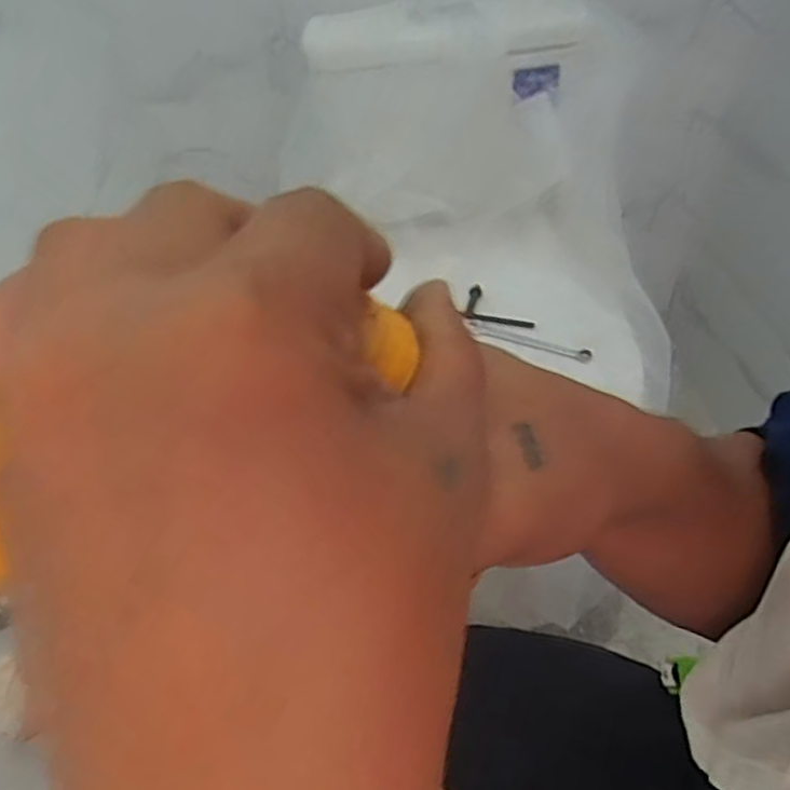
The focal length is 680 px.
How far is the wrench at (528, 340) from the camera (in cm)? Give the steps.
Opposite edges: (468, 325), (592, 357)
Physical span parallel to the image plane ≈ 14.4 cm
Span in the image = √((592 − 468)² + (357 − 325)²) = 128 px
Depth = focal length × physical span / span in the image = 680 × 14.4 / 128 = 76.5 cm
